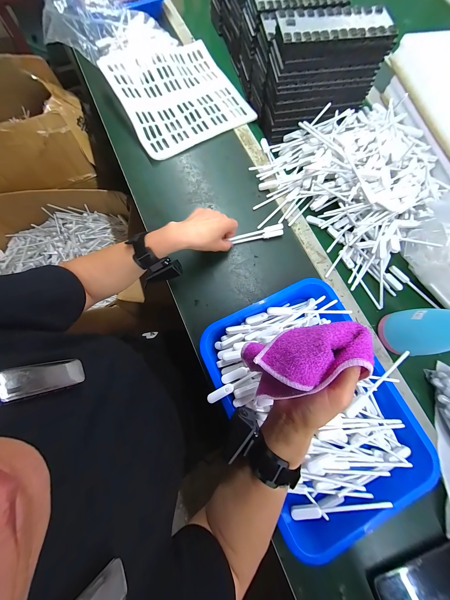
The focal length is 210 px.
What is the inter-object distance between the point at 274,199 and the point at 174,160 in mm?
260

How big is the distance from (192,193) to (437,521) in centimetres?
75.5

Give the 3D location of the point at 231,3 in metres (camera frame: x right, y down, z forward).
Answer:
(0.016, -0.727, 0.509)

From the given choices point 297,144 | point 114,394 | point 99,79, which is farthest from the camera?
point 99,79

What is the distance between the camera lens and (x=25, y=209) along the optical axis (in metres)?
0.702

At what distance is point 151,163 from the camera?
50.2 cm

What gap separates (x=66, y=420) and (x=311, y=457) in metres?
0.336

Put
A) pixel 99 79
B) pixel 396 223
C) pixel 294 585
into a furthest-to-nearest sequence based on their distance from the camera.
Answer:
pixel 99 79
pixel 396 223
pixel 294 585

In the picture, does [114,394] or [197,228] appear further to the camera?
[197,228]

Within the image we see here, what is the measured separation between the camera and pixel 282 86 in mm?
404

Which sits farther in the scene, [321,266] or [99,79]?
[99,79]

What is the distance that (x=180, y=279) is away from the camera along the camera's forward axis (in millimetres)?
432

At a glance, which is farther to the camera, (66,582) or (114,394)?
(114,394)

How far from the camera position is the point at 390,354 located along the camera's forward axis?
407mm

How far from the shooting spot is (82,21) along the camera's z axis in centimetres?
52.8

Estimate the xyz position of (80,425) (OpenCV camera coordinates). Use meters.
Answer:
(-0.138, 0.120, 0.198)

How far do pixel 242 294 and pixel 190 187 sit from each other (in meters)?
0.284

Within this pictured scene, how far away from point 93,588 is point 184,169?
0.625 m

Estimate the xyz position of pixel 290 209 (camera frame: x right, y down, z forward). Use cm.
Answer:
(15.0, -20.9, 47.7)

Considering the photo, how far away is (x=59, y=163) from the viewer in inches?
26.25

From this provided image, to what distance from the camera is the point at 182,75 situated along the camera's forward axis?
1.800ft

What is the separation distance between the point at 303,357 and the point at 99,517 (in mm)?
222

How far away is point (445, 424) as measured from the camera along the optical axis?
0.368 metres
